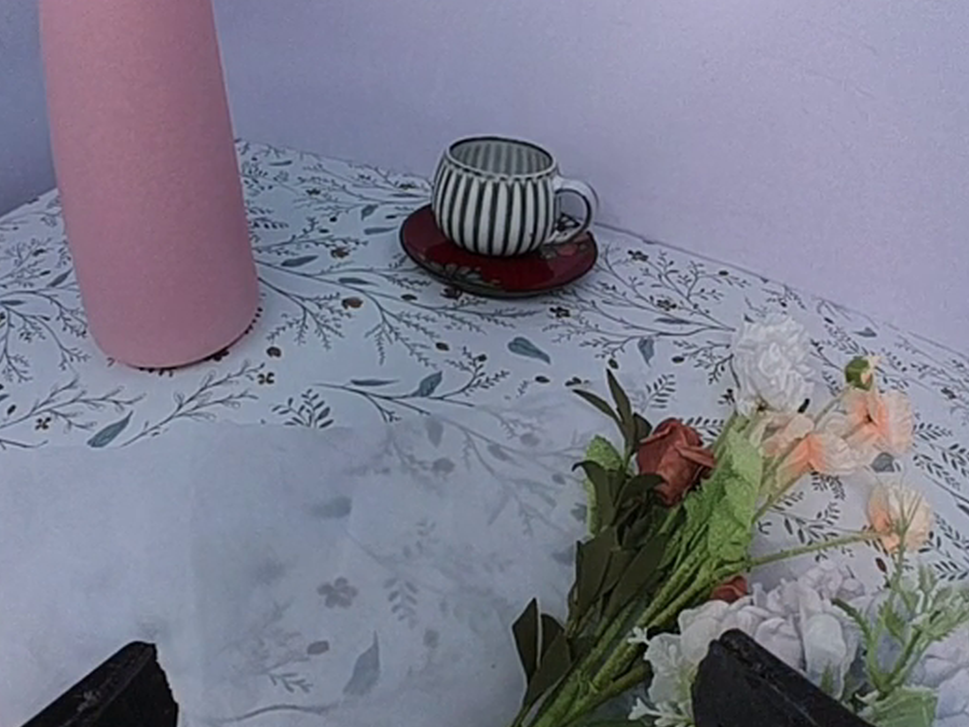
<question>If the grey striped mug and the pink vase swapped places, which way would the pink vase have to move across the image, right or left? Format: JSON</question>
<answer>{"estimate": "right"}</answer>
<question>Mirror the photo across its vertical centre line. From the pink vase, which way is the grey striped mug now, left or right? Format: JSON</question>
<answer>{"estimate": "left"}</answer>
